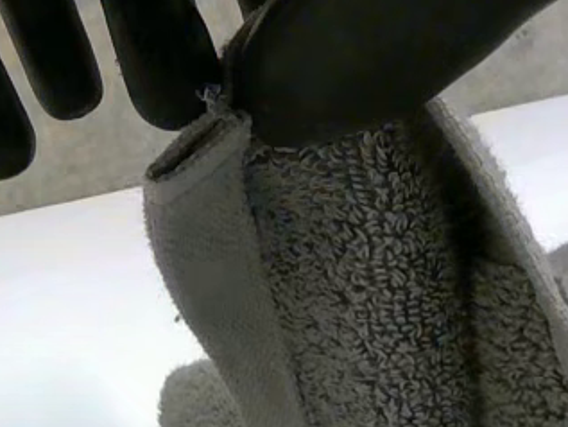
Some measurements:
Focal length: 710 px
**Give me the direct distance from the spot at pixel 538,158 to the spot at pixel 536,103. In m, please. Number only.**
0.204

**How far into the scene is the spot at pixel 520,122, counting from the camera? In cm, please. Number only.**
71.6

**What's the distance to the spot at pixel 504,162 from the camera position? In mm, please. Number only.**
606

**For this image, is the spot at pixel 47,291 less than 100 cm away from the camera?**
yes

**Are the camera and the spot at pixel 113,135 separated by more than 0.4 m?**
yes

